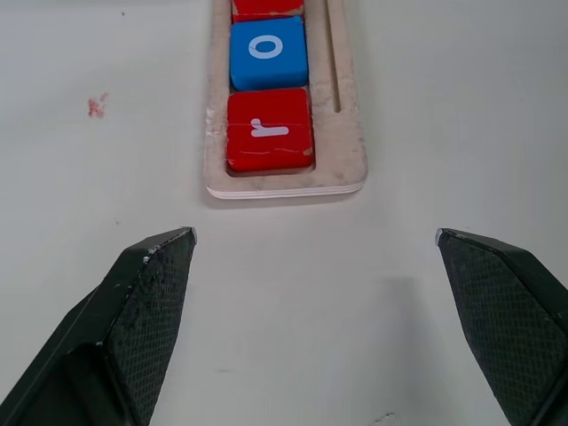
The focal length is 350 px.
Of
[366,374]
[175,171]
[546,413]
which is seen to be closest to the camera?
[546,413]

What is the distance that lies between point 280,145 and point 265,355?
71mm

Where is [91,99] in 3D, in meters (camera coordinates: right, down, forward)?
(-0.085, -0.051, 0.154)

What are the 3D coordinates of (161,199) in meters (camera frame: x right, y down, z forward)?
(-0.046, -0.006, 0.133)

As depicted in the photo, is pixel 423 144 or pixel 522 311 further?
pixel 423 144

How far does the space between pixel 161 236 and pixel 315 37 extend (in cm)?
11.1

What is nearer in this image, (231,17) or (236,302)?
(236,302)

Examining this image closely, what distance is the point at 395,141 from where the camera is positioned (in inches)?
5.32

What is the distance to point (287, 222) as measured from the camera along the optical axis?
0.127 m

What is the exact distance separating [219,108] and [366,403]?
115 mm

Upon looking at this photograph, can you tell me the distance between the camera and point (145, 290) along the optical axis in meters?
0.068

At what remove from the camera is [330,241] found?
12.3 cm

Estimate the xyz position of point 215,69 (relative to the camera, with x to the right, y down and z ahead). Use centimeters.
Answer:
(-2.8, -6.1, 14.5)

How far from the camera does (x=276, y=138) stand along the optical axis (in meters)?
0.126

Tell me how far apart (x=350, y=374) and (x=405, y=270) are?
3.8 centimetres

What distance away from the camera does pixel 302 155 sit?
0.124m

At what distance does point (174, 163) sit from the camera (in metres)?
0.138

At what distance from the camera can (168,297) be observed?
79mm

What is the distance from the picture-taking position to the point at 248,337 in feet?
0.360

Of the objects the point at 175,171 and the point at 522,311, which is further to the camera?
the point at 175,171

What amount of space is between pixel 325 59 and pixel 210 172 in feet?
0.223

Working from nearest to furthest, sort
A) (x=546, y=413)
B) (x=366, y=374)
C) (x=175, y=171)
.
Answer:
(x=546, y=413) < (x=366, y=374) < (x=175, y=171)

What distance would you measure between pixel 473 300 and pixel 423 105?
88 millimetres
